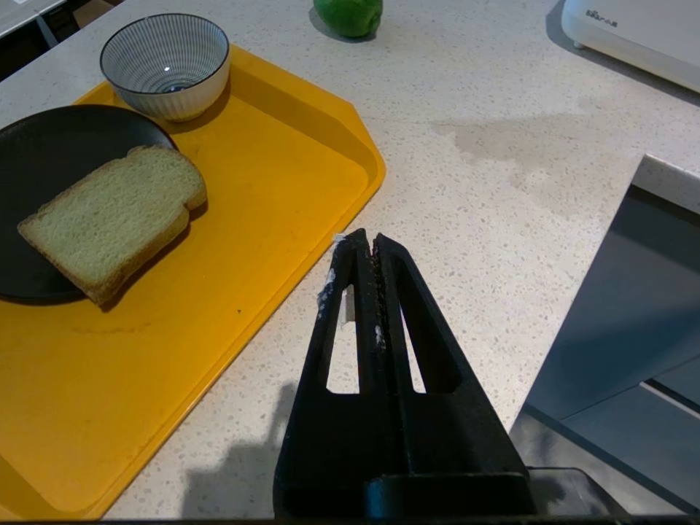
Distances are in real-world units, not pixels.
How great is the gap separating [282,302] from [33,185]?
0.822 ft

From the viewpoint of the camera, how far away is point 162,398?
0.332 m

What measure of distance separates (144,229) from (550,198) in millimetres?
351

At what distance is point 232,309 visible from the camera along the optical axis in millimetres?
368

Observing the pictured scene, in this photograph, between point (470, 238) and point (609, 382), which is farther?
point (609, 382)

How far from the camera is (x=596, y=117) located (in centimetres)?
50.1

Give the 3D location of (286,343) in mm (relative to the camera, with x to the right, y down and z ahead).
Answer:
(-49, 61, 358)

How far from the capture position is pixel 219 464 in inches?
12.31

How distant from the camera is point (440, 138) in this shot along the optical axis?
475 millimetres

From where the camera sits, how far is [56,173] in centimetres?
41.7

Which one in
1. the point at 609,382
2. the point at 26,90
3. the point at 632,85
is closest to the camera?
the point at 26,90

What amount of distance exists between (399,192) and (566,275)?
0.157m

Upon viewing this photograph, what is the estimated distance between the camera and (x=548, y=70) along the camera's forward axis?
0.535 meters

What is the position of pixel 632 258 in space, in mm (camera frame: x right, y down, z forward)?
(348, -5, 607)

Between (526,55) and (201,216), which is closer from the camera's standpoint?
(201,216)

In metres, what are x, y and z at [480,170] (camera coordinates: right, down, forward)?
(0.121, -0.087, 0.456)

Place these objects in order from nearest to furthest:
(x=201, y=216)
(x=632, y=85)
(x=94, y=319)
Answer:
1. (x=94, y=319)
2. (x=201, y=216)
3. (x=632, y=85)

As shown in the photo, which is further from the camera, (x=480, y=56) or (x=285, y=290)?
(x=480, y=56)

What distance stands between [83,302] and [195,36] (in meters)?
0.275

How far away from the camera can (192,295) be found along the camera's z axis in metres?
0.373

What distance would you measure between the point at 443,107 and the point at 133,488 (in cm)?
43.4

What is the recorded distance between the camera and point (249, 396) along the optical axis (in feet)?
1.105

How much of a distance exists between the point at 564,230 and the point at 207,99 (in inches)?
13.39
